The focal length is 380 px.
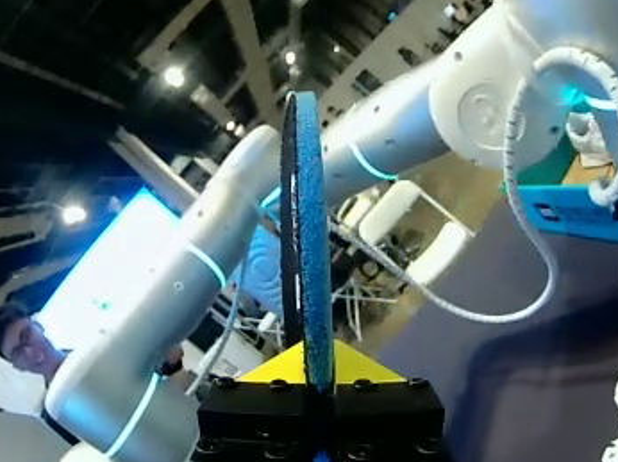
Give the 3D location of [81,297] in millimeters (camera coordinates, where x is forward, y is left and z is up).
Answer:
(1639, 1152, -351)

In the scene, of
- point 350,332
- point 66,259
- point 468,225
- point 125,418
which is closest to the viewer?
point 125,418

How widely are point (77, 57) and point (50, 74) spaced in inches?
18.14

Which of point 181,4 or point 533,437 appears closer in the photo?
point 533,437

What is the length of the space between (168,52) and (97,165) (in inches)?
92.86

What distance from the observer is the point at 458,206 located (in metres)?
3.19

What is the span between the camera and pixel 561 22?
130 millimetres

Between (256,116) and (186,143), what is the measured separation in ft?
4.80

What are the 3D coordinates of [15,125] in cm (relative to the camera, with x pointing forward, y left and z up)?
(399.4, 421.1, 139.6)

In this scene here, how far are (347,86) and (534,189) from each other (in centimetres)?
674.3

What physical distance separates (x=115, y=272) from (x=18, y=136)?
171.41 inches

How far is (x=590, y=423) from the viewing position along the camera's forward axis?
34.6cm

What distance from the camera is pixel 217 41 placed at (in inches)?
247.45

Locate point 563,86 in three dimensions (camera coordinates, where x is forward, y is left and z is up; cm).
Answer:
(16.2, -14.0, 7.8)

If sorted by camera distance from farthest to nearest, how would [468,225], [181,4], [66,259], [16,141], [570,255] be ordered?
[66,259], [181,4], [16,141], [468,225], [570,255]

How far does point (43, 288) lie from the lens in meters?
5.39

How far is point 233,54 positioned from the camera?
6716 millimetres

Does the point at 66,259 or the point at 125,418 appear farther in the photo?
the point at 66,259

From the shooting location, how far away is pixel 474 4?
5.64 metres

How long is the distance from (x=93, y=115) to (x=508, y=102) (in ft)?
21.39

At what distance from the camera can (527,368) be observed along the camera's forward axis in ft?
1.71

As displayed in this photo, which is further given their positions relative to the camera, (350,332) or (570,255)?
(350,332)

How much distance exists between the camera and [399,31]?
20.795ft
